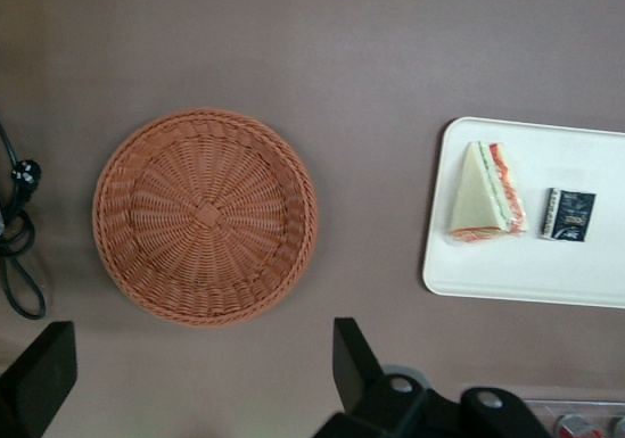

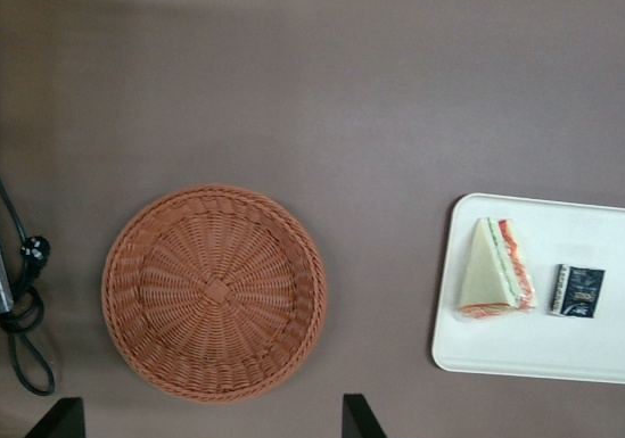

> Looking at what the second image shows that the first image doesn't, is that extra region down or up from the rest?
up
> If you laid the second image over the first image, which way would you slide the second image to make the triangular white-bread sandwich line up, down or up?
up
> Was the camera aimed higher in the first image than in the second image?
no
